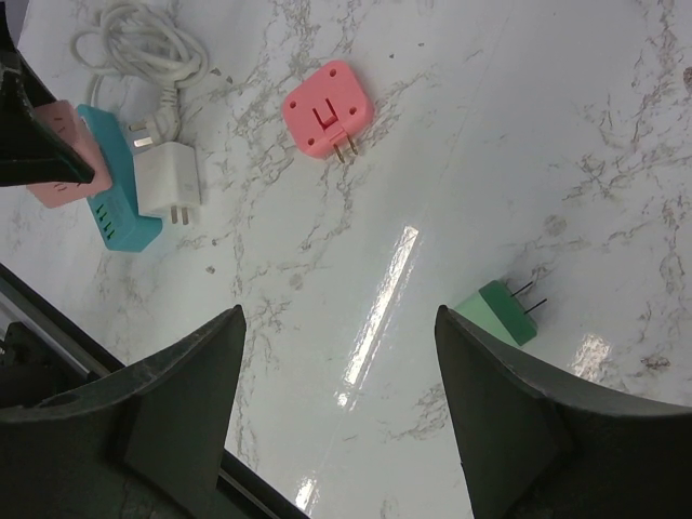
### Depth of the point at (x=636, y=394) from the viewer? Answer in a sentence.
The point at (x=636, y=394) sits about 24.4 centimeters away.

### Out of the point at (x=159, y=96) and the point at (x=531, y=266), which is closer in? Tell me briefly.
Should be the point at (x=531, y=266).

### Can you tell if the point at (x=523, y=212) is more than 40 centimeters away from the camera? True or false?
false

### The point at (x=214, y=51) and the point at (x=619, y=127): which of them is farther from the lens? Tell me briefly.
Looks like the point at (x=214, y=51).

